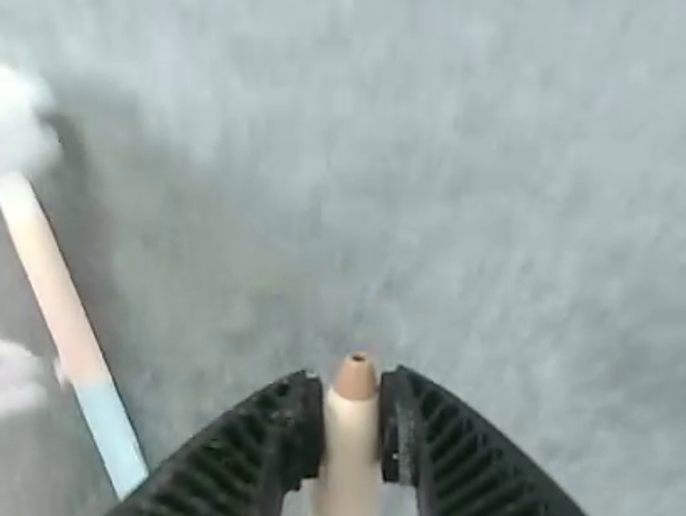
I'd like to know the distance between the beige pencil at (x=335, y=515) and the surface at (x=22, y=59).
A: 0.135 meters B: 0.202 meters
Answer:
B
For this image, is the beige pencil at (x=335, y=515) less than 0.2 meters away from the camera?
A: No B: Yes
Answer:
B
please estimate depth for the surface at (x=225, y=260)
A: 0.176 meters B: 0.264 meters C: 0.117 meters
Answer:
B
What's the range from the camera to the surface at (x=111, y=64)?
A: 0.270 meters B: 0.158 meters
Answer:
A
How far does the surface at (x=42, y=191) lie from the point of view of this shot?
A: 0.267 meters B: 0.162 meters
Answer:
A
In the actual world, the surface at (x=225, y=260) is how far from the surface at (x=111, y=64)?
A: 0.118 meters B: 0.077 meters
Answer:
B
